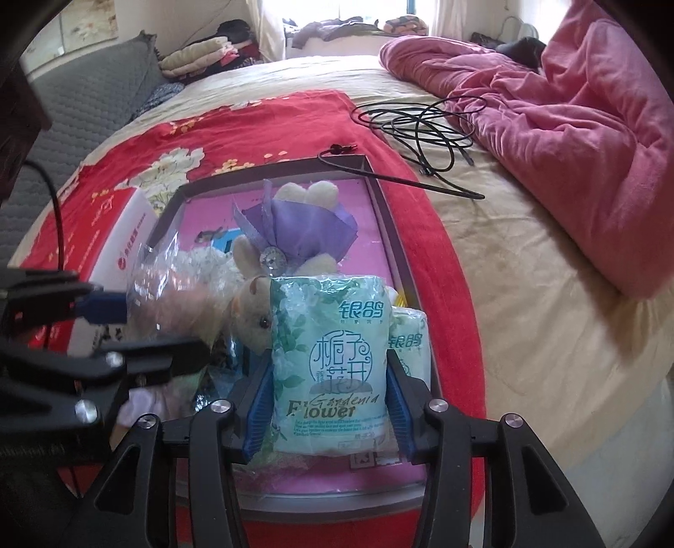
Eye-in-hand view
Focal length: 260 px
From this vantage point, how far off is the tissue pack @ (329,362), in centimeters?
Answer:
9.7 centimeters
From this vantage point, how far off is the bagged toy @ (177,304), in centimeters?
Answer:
10.1 centimeters
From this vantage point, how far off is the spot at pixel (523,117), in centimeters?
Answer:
25.0 centimeters
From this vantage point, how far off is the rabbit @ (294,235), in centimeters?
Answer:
12.3 centimeters
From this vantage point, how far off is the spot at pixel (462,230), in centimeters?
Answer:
23.5 centimeters
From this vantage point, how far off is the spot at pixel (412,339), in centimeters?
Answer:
12.4 centimeters
